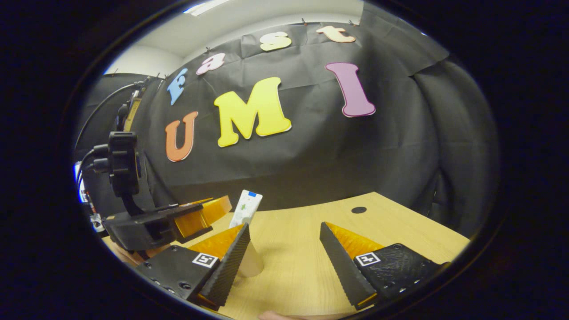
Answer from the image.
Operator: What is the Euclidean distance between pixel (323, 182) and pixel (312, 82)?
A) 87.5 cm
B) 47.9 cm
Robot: B)
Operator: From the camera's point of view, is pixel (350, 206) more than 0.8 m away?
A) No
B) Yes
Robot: A)
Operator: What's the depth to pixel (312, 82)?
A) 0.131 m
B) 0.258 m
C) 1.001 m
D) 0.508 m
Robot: D)
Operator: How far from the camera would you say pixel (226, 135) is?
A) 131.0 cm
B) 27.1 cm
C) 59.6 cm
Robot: C)
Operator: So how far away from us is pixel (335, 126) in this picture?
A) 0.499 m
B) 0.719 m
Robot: A)
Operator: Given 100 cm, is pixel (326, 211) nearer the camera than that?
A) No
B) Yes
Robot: B)
